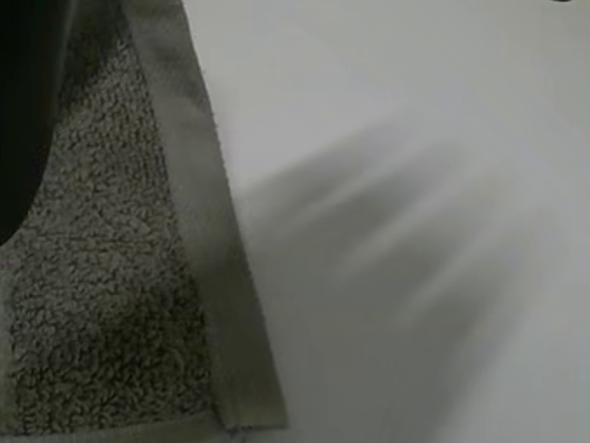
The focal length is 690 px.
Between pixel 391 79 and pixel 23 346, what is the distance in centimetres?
21.5

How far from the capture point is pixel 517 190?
299 millimetres

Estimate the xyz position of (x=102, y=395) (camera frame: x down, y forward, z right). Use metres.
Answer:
(0.041, 0.171, -0.045)

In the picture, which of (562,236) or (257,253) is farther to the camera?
(562,236)

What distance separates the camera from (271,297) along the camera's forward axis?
21.1 cm

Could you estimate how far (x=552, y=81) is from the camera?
1.333ft

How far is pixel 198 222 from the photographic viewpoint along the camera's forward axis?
8.30 inches

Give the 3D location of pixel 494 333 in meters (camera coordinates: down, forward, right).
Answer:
(0.038, 0.233, 0.068)

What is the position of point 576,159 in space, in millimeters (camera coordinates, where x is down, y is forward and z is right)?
(-32, 343, 146)

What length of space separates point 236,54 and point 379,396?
16.0 cm

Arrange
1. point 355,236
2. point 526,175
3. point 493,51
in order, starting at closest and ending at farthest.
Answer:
point 355,236 < point 526,175 < point 493,51

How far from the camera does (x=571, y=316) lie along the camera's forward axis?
0.25 metres

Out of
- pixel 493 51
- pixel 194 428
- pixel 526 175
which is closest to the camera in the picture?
pixel 194 428

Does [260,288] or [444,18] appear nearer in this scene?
[260,288]

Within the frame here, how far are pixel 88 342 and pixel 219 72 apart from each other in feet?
0.45

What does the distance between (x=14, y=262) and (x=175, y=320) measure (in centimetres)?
4.3

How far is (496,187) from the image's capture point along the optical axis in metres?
0.29

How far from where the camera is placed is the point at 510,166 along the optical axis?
0.31 m

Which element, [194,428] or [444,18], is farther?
[444,18]

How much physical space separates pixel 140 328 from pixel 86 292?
17mm

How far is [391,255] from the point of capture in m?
0.24

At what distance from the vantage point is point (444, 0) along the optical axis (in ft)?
1.39

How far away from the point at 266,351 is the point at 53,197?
7.3 centimetres
